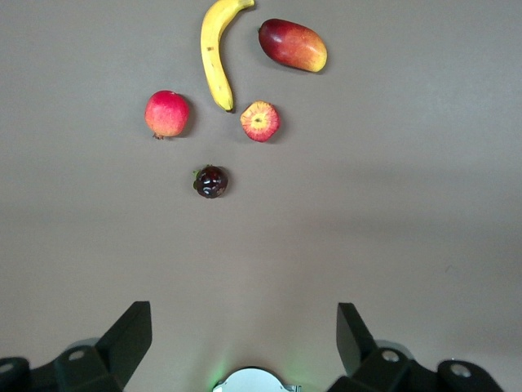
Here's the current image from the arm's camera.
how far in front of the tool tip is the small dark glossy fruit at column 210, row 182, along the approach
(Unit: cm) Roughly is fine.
42cm.
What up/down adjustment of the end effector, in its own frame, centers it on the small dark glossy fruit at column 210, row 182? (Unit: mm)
Up: 57mm.
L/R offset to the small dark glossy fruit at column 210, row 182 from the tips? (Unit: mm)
Left: 86mm.
